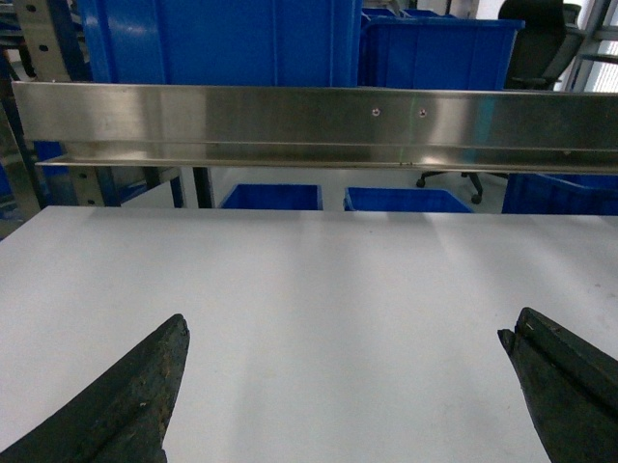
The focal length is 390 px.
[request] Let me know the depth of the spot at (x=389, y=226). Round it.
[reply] Around 55 centimetres
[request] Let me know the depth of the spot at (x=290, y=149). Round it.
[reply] Around 50 centimetres
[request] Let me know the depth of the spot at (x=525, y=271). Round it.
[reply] Around 47 centimetres
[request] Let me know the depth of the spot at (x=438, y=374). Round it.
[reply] Around 33 centimetres
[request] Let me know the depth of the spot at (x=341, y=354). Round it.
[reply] Around 35 centimetres
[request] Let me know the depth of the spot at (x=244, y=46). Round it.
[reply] Around 45 centimetres
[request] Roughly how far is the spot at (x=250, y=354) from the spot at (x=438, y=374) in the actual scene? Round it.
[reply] Around 16 centimetres
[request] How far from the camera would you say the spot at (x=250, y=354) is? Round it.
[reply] Around 35 centimetres
